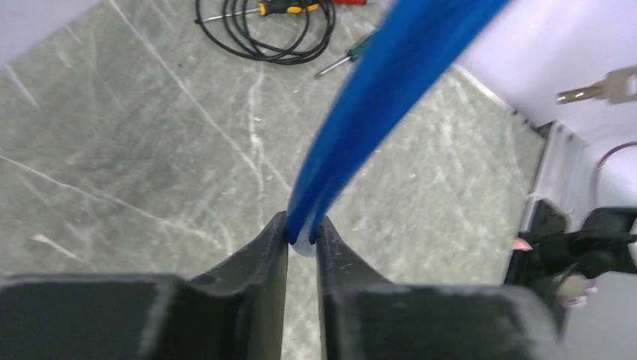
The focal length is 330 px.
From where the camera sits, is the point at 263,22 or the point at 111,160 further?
the point at 263,22

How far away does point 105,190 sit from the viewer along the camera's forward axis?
0.364 m

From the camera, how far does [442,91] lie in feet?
1.916

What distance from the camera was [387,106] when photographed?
0.210 feet

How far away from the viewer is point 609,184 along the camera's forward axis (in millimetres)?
663

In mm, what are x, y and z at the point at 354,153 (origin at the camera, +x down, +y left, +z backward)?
(-7, -9, -76)

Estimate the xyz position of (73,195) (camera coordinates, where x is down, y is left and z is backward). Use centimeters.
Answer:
(1.5, 26.8, -35.2)

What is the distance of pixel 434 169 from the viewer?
52.5 centimetres

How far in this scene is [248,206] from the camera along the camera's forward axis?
16.17 inches

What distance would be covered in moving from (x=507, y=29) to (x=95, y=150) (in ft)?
2.176

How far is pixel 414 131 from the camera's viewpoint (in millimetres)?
534

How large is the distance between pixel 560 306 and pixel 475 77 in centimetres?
44.6

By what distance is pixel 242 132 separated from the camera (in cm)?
43.7

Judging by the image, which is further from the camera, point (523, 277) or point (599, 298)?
point (599, 298)

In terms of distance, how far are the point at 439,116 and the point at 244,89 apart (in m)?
0.332

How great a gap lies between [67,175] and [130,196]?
0.068 metres

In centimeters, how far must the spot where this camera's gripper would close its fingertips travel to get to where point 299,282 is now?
27.8

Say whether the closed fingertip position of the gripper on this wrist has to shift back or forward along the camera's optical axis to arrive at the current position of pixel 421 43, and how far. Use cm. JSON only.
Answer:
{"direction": "back", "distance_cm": 9.5}

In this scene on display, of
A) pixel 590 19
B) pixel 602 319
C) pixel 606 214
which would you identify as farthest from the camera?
pixel 602 319

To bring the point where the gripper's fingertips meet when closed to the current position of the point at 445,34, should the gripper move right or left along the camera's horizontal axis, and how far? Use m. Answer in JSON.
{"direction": "right", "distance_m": 0.027}

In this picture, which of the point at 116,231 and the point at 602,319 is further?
the point at 602,319

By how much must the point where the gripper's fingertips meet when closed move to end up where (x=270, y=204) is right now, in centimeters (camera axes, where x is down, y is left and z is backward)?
(1.1, 5.5, -27.2)

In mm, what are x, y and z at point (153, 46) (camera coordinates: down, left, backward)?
(-181, 219, -430)

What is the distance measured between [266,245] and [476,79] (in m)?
0.697

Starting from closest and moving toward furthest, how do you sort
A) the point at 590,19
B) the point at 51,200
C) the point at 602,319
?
the point at 51,200 < the point at 590,19 < the point at 602,319

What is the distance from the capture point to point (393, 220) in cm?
47.3

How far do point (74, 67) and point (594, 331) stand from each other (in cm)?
86.4
